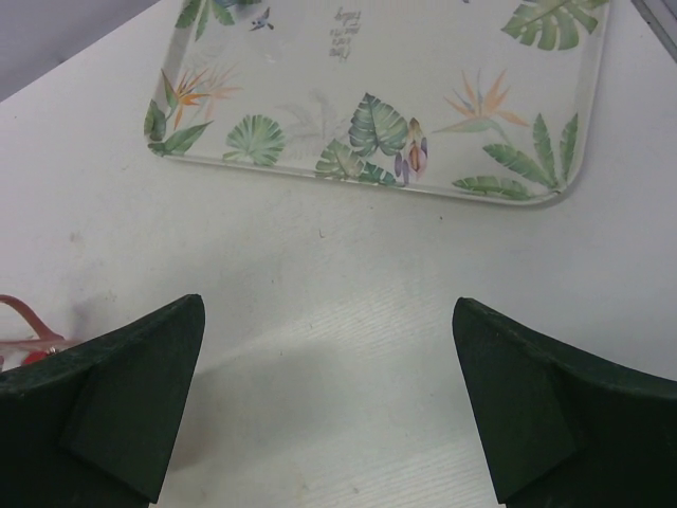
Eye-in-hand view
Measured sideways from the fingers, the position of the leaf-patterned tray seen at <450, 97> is 10 centimetres right.
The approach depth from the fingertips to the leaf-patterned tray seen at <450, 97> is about 26 centimetres.
